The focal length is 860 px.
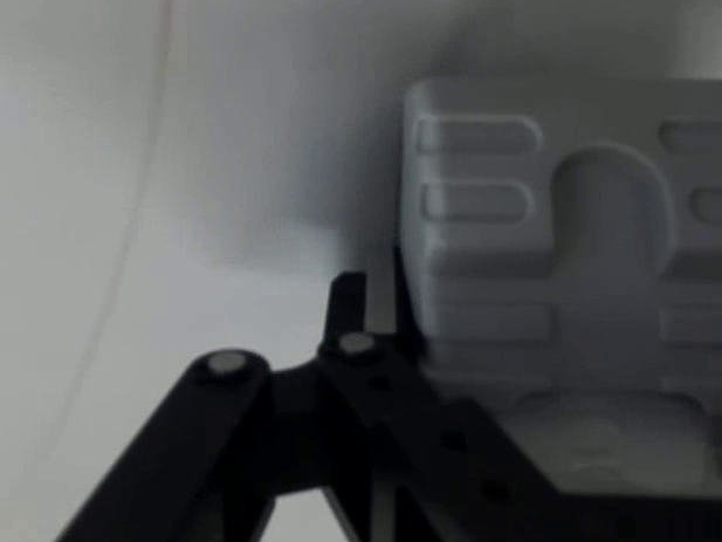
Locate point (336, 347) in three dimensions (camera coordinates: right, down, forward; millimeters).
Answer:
(-4, 11, 129)

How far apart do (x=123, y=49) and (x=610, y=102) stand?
3.25 inches

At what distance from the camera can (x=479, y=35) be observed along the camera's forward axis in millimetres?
164

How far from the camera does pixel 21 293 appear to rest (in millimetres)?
155

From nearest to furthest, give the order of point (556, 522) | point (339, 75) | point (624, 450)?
point (556, 522), point (624, 450), point (339, 75)

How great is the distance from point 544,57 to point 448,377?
74mm

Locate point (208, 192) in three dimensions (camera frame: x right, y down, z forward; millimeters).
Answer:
(-29, -15, 160)

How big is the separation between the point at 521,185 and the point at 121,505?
0.245 ft

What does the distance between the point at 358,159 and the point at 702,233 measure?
66 millimetres

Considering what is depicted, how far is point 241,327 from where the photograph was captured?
174 mm

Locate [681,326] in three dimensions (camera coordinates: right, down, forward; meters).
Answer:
(0.050, 0.009, 0.133)

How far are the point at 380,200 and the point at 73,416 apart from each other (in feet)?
0.245

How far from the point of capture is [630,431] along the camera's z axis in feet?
0.428

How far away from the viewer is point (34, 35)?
0.456 ft

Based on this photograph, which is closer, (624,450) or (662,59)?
(624,450)

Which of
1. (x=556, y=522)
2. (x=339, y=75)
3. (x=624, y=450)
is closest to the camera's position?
(x=556, y=522)

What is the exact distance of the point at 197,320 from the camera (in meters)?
0.171

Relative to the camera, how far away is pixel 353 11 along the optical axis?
15.4cm

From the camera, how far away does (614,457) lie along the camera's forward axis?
129mm

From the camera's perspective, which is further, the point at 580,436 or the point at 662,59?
the point at 662,59

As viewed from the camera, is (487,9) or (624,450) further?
(487,9)

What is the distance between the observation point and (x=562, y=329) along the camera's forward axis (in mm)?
133
